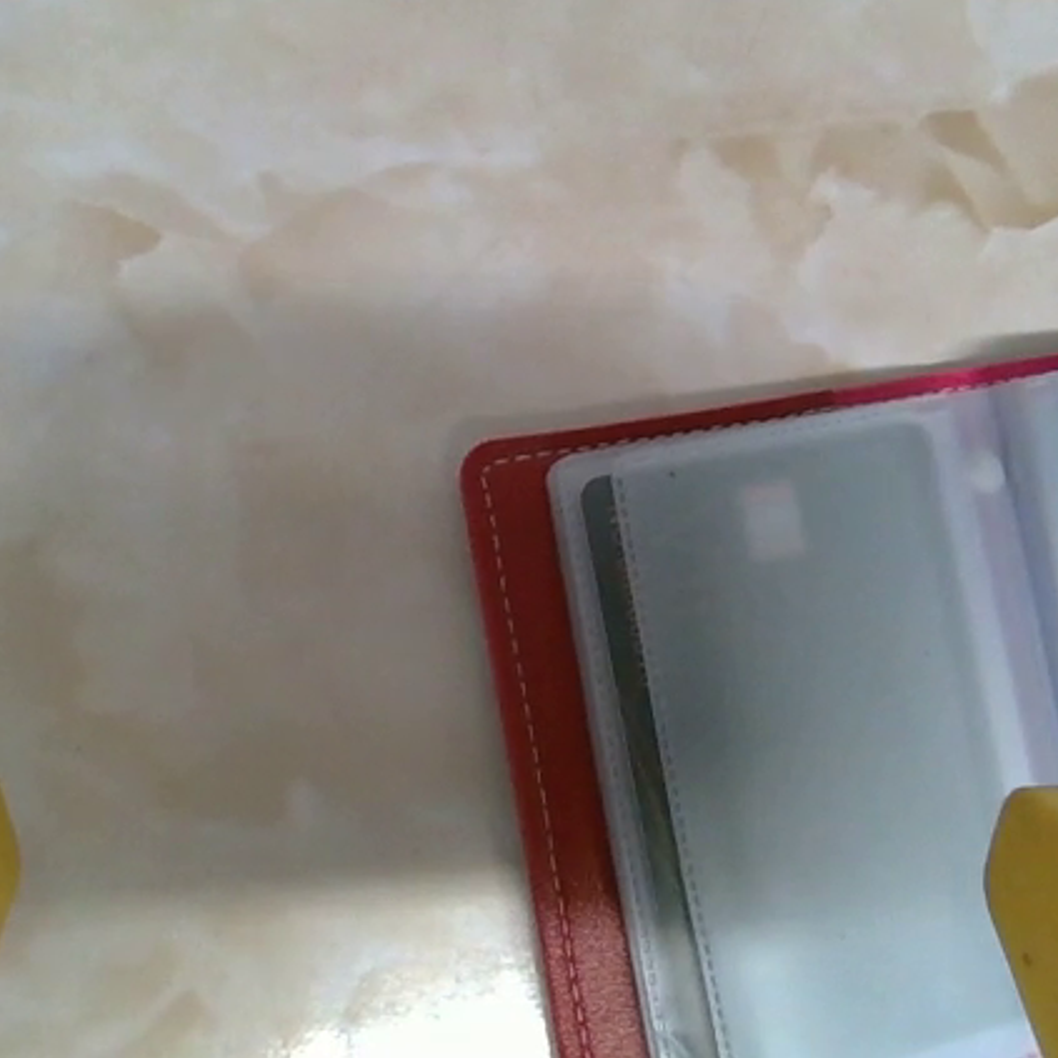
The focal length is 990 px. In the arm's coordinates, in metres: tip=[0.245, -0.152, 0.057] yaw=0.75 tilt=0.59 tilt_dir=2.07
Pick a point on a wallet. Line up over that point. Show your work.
Wallet: at (796, 626)
Going straight down, the gripper lands at: (448, 749)
Gap right in the picture ≈ 0.048 m
Gap up in the picture ≈ 0.017 m
Picture right, in the arm's axes = (cos(yaw), sin(yaw)) = (cos(0.75), sin(0.75)) = (0.732, 0.682)
Picture up, in the arm's axes = (-sin(yaw), cos(yaw)) = (-0.682, 0.732)
Move = gap right × picture right + gap up × picture up = 0.048 × (0.732, 0.682) + 0.017 × (-0.682, 0.732) = (0.024, 0.045) m
New position = tip + move = (0.245, -0.152) + (0.024, 0.045) = (0.269, -0.107) m
Distance to move = √(0.024² + 0.045²) = 0.051 m
Lined up to begin with (within 0.02 m)? 0.051 ≥ 0.02, so no
